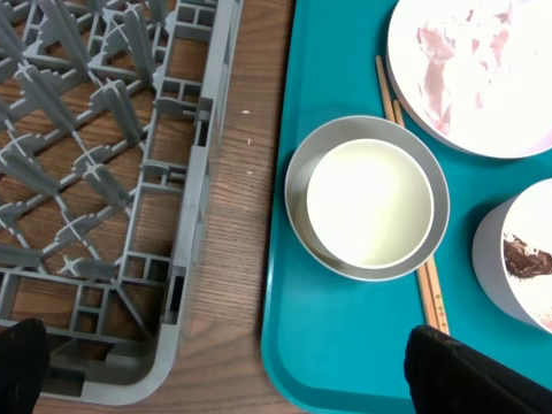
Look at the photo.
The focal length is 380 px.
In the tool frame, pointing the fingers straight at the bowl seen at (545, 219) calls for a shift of 10 inches to the right and 3 inches down.
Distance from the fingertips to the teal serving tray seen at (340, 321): 9 inches.
